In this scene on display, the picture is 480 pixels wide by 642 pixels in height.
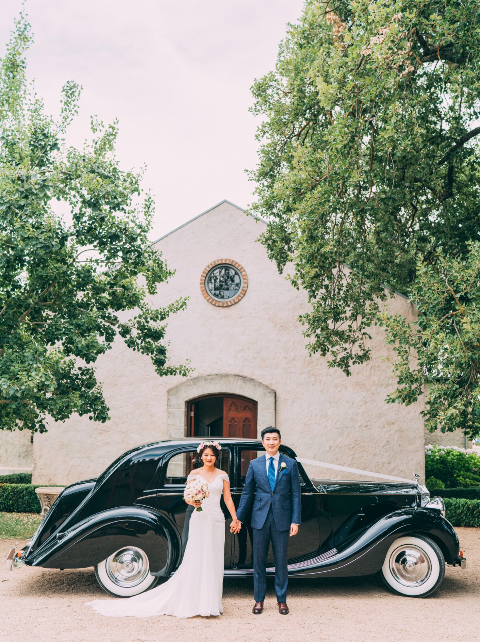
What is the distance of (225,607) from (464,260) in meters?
6.76

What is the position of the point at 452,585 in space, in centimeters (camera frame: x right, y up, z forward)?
(241, -301, 626)

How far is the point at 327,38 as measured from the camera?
30.8 feet

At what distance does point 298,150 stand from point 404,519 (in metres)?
5.57

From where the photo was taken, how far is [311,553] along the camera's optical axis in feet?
18.6

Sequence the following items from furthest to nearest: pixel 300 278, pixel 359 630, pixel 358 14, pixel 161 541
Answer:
pixel 300 278 > pixel 358 14 > pixel 161 541 > pixel 359 630

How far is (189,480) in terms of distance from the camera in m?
5.27

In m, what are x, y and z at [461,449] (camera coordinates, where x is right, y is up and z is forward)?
(5.92, -3.42, 14.71)

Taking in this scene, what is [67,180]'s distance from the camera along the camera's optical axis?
8102 millimetres

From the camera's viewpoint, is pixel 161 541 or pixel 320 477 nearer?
pixel 161 541

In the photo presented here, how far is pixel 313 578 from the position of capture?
21.2 ft

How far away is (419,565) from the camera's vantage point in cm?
571

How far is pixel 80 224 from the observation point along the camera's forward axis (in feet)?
26.7

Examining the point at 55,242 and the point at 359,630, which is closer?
the point at 359,630

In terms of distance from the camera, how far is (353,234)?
32.4 ft

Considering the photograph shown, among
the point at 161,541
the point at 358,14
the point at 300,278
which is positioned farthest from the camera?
the point at 300,278

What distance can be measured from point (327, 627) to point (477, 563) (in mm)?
3697

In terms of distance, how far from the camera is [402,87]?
7.78 metres

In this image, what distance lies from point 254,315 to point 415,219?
3.59 meters

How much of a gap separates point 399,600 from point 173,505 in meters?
2.48

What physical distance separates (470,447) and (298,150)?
11390 mm

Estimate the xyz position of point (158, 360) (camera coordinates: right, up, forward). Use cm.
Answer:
(-135, -65, 907)

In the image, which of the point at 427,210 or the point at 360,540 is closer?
the point at 360,540
